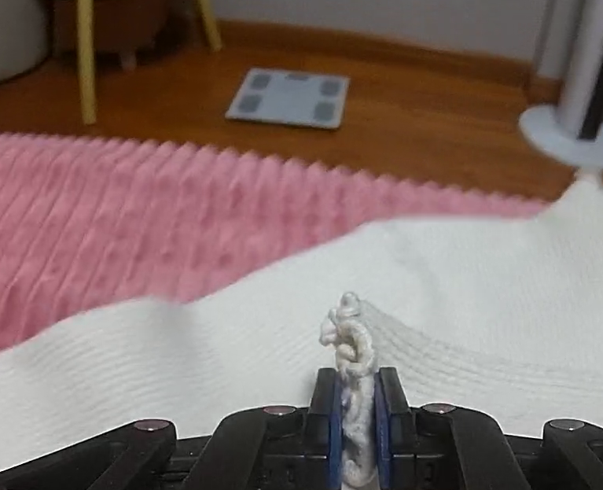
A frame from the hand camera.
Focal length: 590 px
the spot at column 69, row 111/the spot at column 204, row 318 farther from lens: the spot at column 69, row 111
the spot at column 285, row 58 range from camera: 5.1 ft
the spot at column 60, row 47 depth from viewpoint: 5.0 ft
proximity winner the spot at column 203, row 410 vs the spot at column 277, row 51: the spot at column 203, row 410
